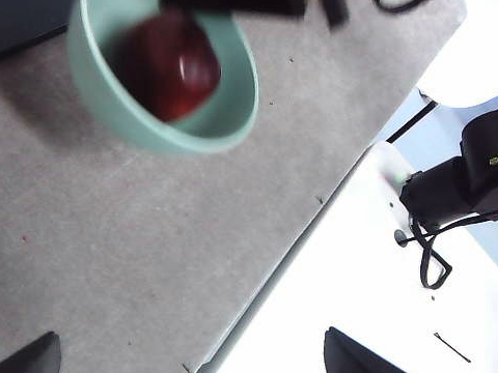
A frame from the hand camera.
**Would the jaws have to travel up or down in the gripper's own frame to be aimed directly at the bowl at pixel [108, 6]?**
up

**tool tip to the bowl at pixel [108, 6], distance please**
approximately 238mm

